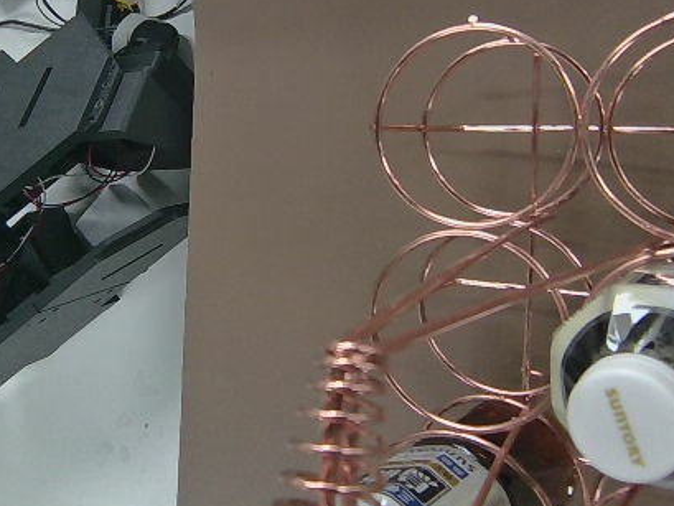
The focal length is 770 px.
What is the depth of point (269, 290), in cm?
51.0
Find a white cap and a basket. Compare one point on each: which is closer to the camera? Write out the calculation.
White cap: pixel (640, 401), depth ≈ 22.7 cm
Basket: pixel (338, 435), depth ≈ 27.9 cm
Compare the depths: 22.7 < 27.9
Closer to the camera: white cap
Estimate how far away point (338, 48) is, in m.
0.488
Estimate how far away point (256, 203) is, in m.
0.512
